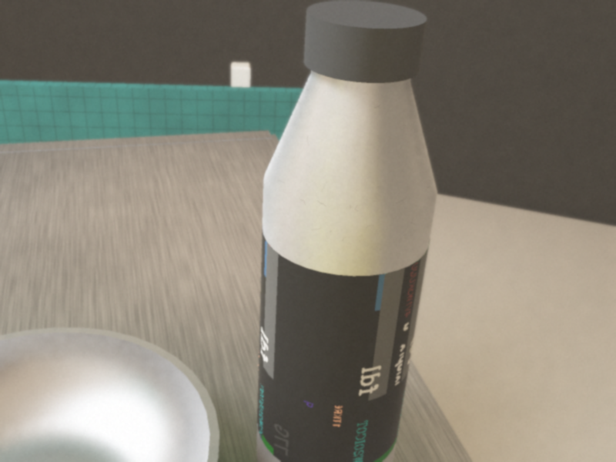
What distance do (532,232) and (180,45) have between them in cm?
195.1

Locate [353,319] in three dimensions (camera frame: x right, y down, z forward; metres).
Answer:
(0.013, 0.024, 0.191)

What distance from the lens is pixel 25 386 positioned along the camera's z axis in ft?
0.82

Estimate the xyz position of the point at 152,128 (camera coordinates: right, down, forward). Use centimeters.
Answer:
(-23.6, -15.6, 106.4)

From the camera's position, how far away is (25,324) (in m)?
0.30

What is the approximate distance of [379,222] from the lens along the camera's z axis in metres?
0.18

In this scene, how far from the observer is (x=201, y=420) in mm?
226

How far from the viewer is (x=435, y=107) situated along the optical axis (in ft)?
10.81

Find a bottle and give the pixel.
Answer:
[344,241]

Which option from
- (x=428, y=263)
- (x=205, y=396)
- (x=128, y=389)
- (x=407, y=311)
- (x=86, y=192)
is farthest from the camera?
(x=428, y=263)

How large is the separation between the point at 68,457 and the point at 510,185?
3.31m

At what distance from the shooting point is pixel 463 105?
3249 mm

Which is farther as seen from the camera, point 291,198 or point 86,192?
point 86,192

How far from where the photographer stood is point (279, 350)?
0.21 metres

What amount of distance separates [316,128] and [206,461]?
0.338ft

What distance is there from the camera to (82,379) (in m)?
0.25

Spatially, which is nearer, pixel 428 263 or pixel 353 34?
pixel 353 34

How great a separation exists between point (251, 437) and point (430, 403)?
0.236 feet
